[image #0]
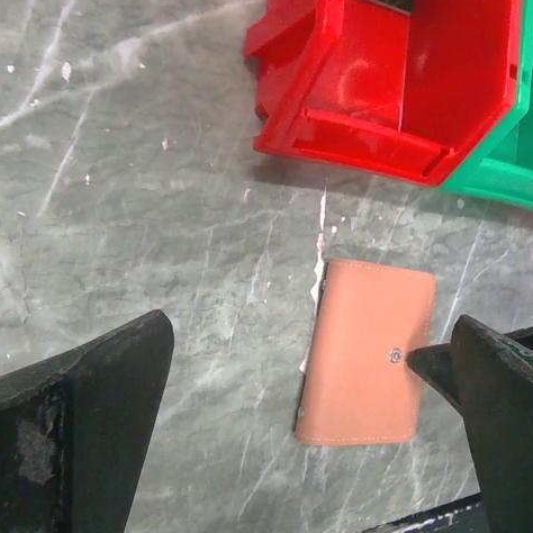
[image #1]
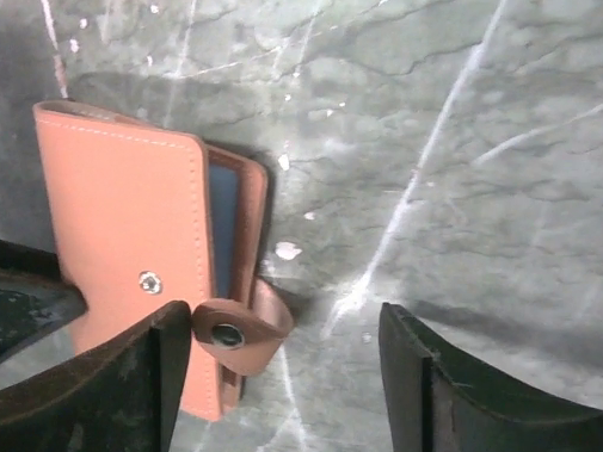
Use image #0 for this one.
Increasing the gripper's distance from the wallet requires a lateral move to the left.
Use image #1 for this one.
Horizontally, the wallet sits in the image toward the left.
